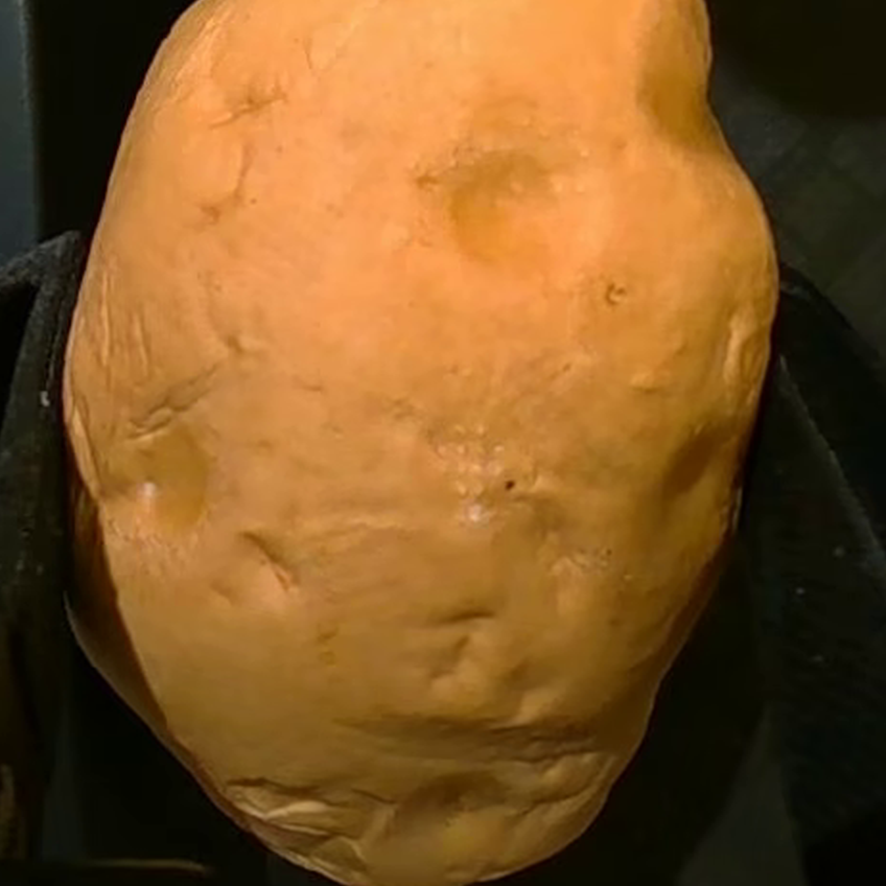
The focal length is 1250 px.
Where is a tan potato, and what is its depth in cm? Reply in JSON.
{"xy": [430, 298], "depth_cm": 8.2}
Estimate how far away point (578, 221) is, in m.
0.084
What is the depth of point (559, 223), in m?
0.084
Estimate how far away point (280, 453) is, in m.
0.084
